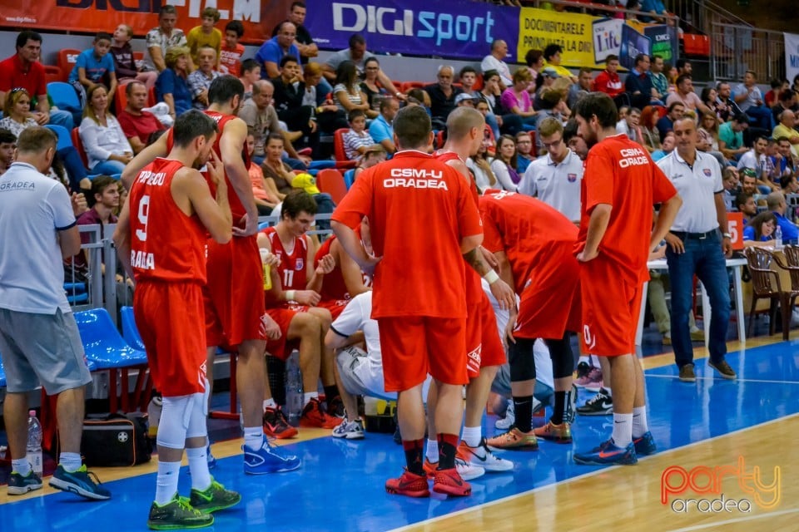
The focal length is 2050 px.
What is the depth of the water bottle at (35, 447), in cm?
1119.9
